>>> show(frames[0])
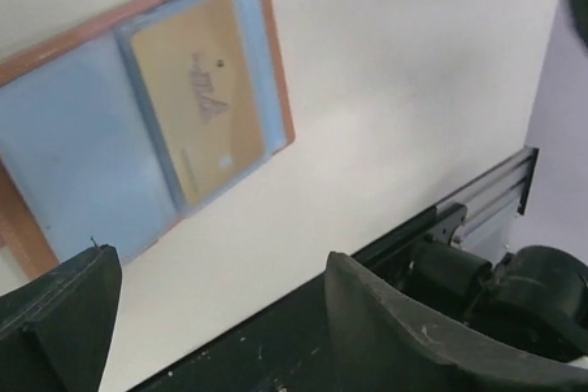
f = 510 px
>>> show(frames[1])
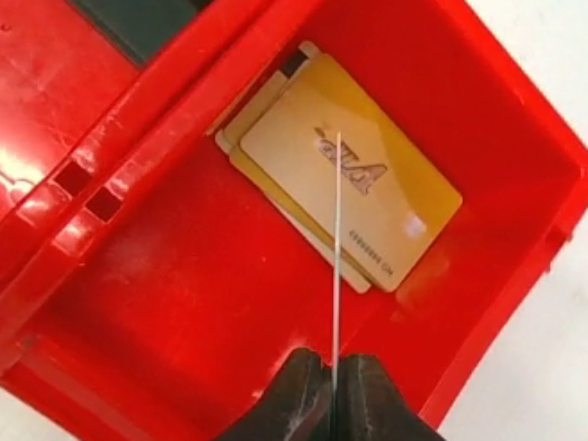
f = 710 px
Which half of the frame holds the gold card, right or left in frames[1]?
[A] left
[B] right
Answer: B
